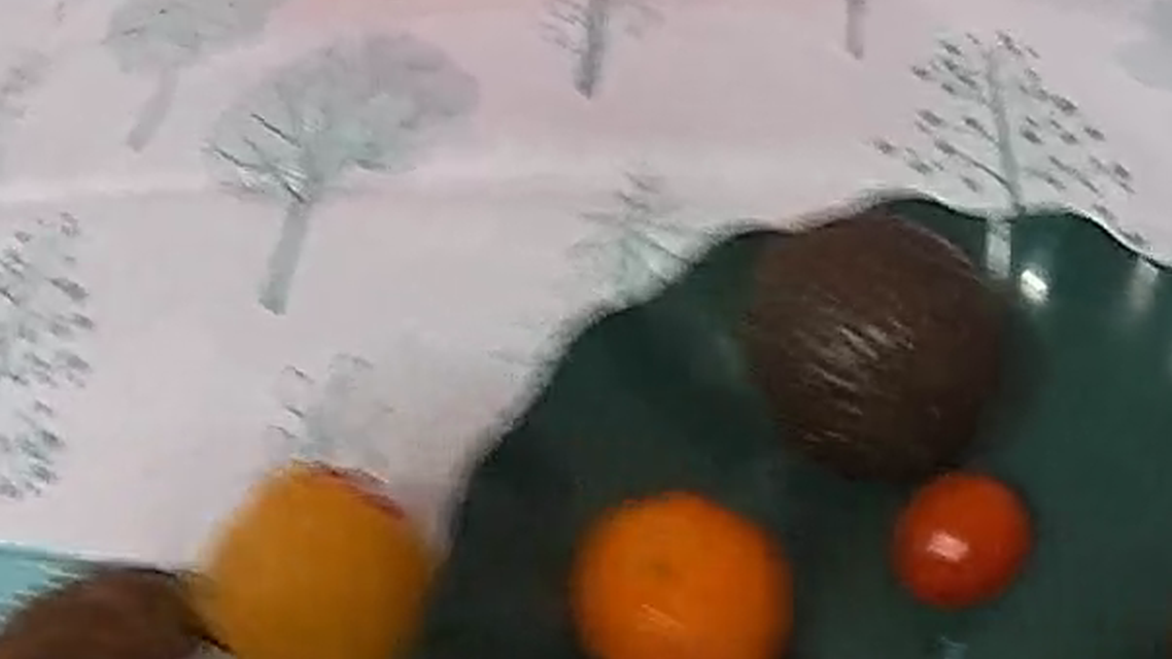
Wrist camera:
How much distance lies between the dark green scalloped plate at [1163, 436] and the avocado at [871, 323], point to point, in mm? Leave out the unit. 90
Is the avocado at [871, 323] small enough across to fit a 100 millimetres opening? yes
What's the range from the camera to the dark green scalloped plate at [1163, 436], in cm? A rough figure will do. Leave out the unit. 28
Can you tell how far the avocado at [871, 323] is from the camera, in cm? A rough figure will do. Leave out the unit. 25
